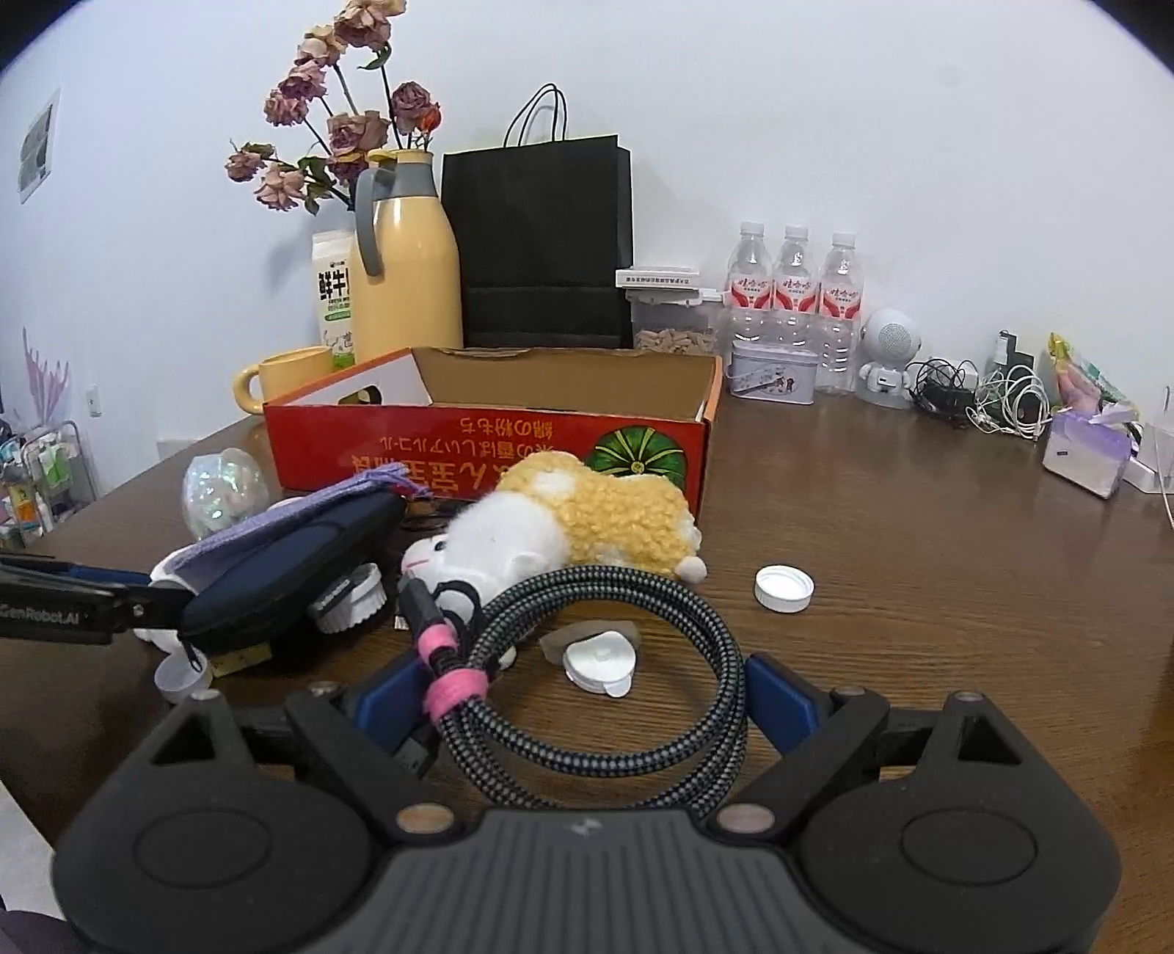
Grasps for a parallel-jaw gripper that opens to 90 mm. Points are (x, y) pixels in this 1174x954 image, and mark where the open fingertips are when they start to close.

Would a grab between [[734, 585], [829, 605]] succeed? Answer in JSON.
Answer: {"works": true}

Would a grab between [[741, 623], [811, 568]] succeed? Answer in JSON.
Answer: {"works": true}

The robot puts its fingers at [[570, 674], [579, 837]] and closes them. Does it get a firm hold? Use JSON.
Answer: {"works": false, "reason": "finger_hits_object"}

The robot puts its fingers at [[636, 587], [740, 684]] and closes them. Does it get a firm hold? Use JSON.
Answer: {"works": false, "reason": "misses"}

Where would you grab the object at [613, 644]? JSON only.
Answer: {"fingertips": [[553, 611], [641, 727]]}

